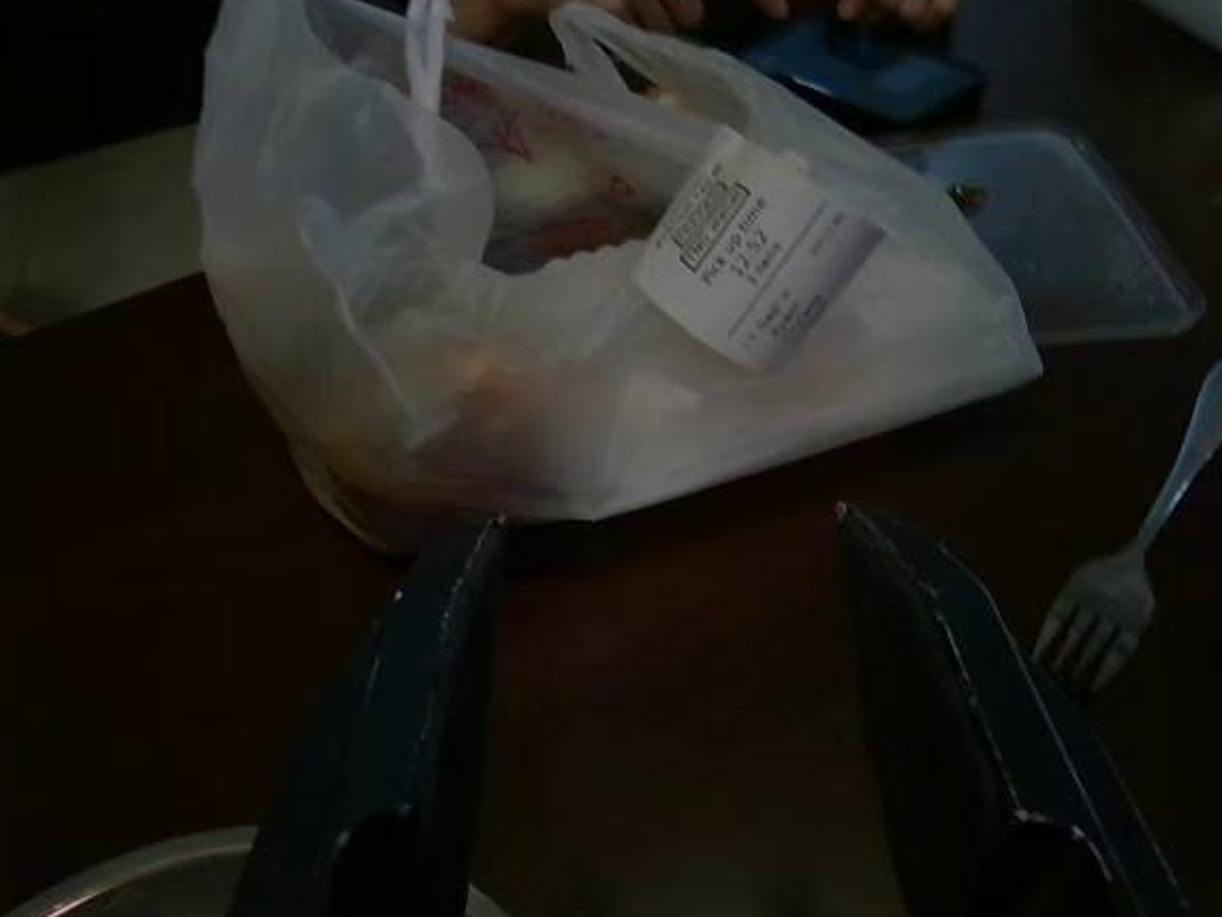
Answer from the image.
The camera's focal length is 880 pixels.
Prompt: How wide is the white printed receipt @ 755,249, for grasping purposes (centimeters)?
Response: 5.5 cm

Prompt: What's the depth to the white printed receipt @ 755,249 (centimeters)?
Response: 24.3 cm

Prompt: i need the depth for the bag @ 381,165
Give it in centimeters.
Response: 27.6 cm

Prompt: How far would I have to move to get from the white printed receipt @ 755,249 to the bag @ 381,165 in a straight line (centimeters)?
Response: 12.1 cm

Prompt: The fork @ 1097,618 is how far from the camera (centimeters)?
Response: 25.4 cm

